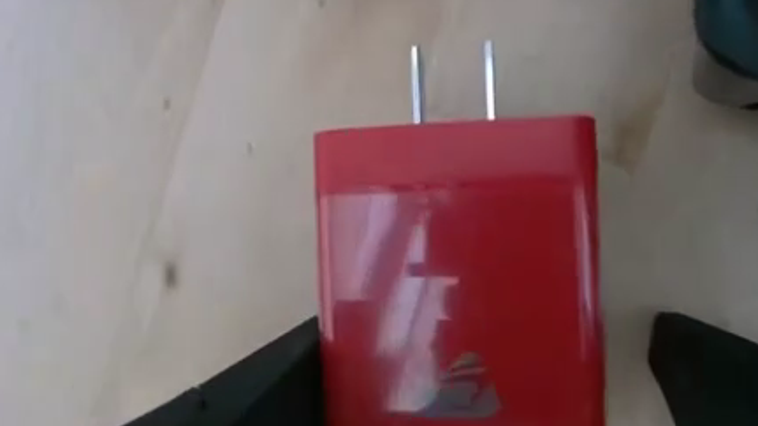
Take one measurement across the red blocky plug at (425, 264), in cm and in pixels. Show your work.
True span: about 4.0 cm
Endpoints: (319, 268), (596, 258)
Span in pixels = sqrt((596 - 319)^2 + (268 - 258)^2) = 277 px
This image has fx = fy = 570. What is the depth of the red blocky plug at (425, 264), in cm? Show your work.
Distance from the camera = focal length * true span / span in pixels = 570 * 4.0 / 277 = 8.2 cm
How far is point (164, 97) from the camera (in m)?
0.114
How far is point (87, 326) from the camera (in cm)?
11.6
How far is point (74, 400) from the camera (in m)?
0.116
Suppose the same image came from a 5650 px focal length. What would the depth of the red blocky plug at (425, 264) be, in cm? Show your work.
Distance from the camera = focal length * true span / span in pixels = 5650 * 4.0 / 277 = 81.6 cm
